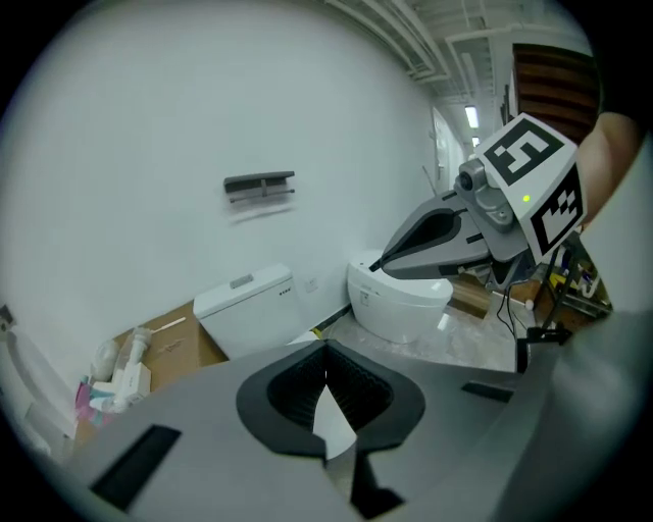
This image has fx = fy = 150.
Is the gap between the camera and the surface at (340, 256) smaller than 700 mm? No
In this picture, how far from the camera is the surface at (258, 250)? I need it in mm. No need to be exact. 708 mm
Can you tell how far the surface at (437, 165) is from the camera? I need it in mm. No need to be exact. 1993 mm
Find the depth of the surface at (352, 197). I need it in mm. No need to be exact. 1002 mm
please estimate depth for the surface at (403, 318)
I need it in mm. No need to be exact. 834 mm
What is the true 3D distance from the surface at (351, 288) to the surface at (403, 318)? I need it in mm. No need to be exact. 395 mm
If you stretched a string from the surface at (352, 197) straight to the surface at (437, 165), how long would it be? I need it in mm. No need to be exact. 2255 mm
